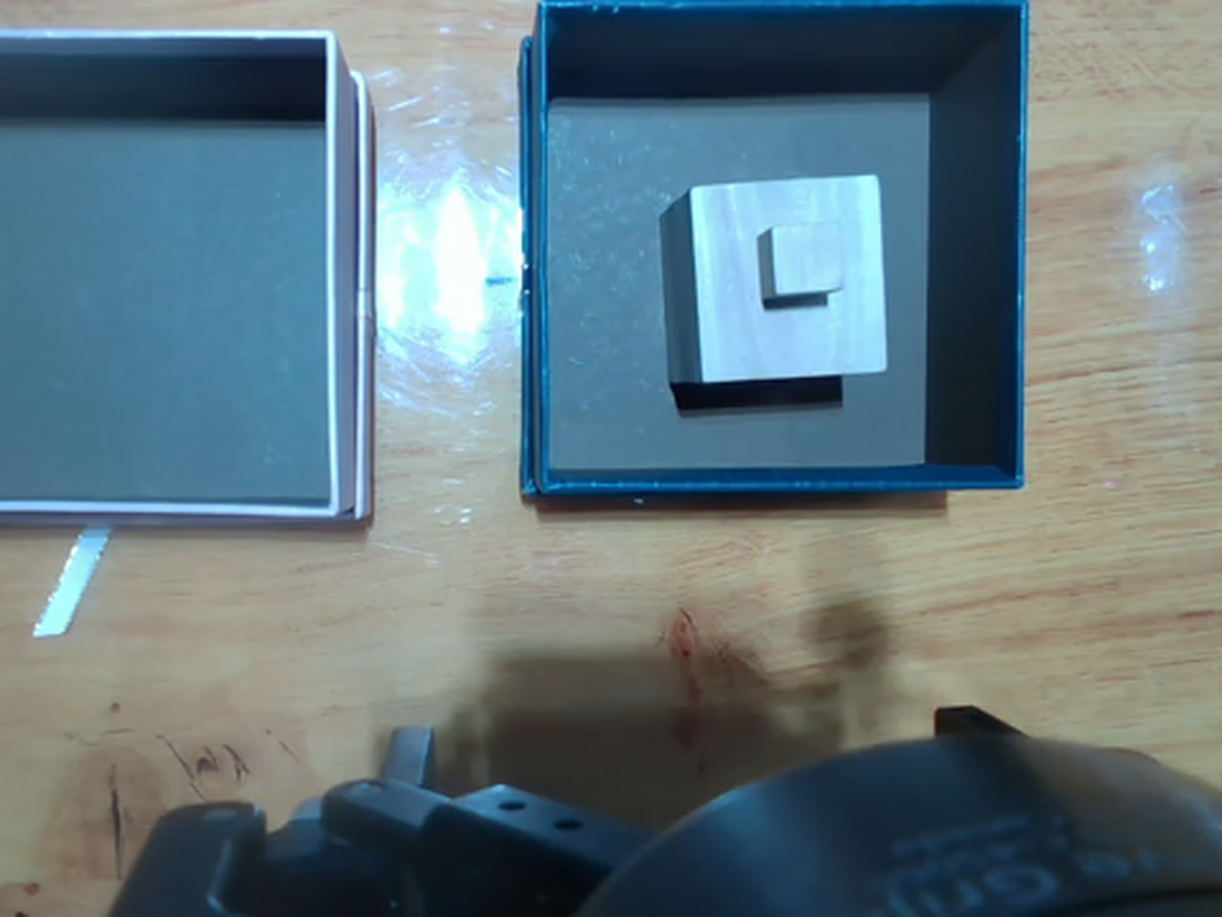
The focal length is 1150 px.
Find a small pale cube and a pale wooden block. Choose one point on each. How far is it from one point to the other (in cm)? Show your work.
Small pale cube: pixel (803, 266), depth: about 33.9 cm
Pale wooden block: pixel (775, 317), depth: about 35.8 cm
Difference across the image: about 1.3 cm
Depth difference = 35.8 - 33.9 = 1.9 cm
Distance = sqrt(difference across the image^2 + depth difference^2) = sqrt(1.3^2 + 1.9^2) = 2.3 cm
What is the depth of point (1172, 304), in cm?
42.5
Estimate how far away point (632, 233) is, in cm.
41.8
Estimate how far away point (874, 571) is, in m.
0.427
